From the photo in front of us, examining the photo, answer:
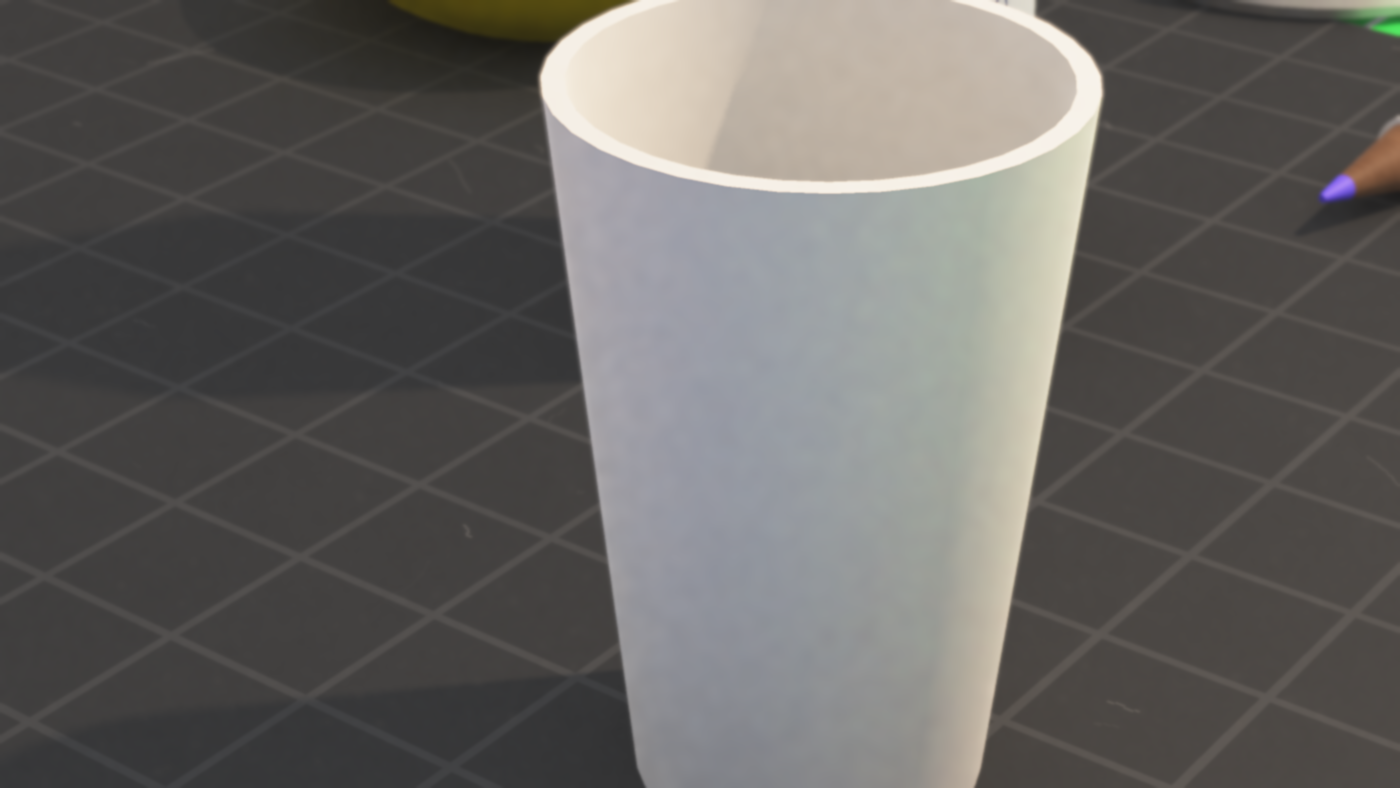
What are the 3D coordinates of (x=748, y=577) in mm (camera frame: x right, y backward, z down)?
(6, -371, 23)

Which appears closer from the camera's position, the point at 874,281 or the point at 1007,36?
the point at 874,281

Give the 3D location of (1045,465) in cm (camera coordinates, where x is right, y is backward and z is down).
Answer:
(5.8, -49.0, 1.2)

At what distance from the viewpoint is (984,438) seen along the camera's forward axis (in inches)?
14.43

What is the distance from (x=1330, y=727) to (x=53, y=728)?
0.19m

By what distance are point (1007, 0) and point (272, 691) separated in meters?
0.17

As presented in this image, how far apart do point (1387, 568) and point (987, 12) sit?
0.13 metres

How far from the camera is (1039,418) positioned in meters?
0.38

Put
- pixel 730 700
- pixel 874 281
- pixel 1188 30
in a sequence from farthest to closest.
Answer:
pixel 1188 30 → pixel 730 700 → pixel 874 281

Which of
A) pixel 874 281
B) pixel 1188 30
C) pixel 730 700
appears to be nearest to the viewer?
pixel 874 281

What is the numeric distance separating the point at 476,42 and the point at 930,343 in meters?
0.32

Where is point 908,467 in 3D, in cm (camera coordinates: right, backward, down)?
(2.6, -36.2, 0.9)

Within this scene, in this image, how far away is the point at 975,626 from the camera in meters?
0.39

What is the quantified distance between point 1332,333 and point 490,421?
15.5 centimetres

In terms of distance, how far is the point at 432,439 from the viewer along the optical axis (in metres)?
0.50

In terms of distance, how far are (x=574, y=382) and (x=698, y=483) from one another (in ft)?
0.50

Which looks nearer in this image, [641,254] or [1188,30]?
[641,254]

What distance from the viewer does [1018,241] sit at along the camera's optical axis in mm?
352

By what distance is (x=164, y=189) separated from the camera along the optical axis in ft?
1.93

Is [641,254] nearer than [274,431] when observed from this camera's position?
Yes

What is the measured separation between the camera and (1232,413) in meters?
0.51

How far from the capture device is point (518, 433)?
1.641 feet

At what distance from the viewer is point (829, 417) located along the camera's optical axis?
35.6cm
